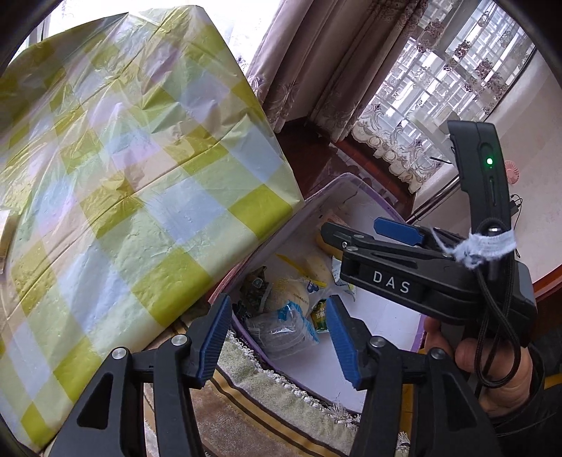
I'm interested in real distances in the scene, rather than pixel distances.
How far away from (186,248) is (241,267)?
57 millimetres

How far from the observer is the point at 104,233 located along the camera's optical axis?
144 mm

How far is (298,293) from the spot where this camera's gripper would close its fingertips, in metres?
0.171

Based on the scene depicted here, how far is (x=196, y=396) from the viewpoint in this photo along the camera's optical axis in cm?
9.9

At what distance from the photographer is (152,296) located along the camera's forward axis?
0.140m

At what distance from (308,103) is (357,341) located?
1.621 m

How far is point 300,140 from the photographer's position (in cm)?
152.9

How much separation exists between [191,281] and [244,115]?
188 millimetres

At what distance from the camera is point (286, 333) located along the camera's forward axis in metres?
0.234

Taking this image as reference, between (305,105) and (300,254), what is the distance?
1391 millimetres

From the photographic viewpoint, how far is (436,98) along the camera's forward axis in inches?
39.56

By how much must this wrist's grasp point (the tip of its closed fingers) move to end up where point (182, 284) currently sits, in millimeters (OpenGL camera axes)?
(-72, 2, -23)

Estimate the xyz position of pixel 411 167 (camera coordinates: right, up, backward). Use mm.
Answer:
(1001, 563, -1320)

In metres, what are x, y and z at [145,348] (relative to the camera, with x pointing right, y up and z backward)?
(-0.099, -0.080, -0.128)

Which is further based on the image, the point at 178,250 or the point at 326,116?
the point at 326,116

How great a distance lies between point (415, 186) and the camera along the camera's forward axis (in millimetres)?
1403

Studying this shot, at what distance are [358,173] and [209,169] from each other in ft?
5.517

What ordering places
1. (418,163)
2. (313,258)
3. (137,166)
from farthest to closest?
(418,163) > (313,258) > (137,166)

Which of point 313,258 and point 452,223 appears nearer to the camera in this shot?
point 313,258

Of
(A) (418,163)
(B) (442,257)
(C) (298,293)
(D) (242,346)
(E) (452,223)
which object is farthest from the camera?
(A) (418,163)

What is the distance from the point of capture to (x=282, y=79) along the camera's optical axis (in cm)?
79.0

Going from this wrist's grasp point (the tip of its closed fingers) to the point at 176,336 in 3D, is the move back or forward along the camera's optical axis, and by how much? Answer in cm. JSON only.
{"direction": "back", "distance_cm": 5.6}

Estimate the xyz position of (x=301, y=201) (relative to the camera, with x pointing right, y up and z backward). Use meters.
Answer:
(0.028, 0.047, -0.241)

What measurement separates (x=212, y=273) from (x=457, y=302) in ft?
0.539

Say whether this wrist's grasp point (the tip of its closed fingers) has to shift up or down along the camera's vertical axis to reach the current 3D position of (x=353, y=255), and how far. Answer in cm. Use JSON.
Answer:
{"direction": "up", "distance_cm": 2.8}

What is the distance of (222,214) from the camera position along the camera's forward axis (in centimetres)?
19.4
